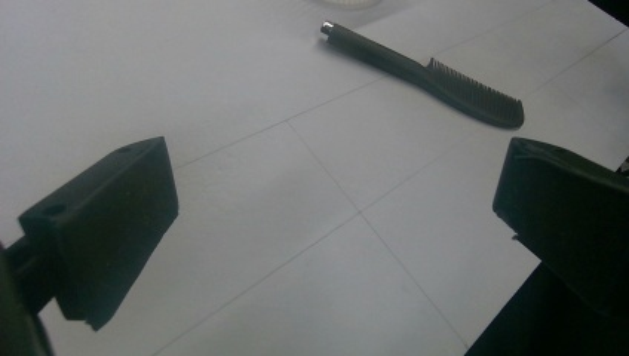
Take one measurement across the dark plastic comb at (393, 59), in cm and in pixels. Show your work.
Real size ≈ 21.5 cm
Opposite edges: (322, 26), (523, 121)
Apparent size = √((523 - 322)² + (121 - 26)²) = 222 px
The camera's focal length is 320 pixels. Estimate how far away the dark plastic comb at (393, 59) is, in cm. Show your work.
Depth = focal length · real size / apparent size = 320 · 21.5 / 222 = 31.0 cm
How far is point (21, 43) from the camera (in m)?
0.237
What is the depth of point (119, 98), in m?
0.233
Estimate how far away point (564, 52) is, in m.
0.402
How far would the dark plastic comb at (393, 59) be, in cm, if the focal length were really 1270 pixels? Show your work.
Depth = focal length · real size / apparent size = 1270 · 21.5 / 222 = 123.0 cm
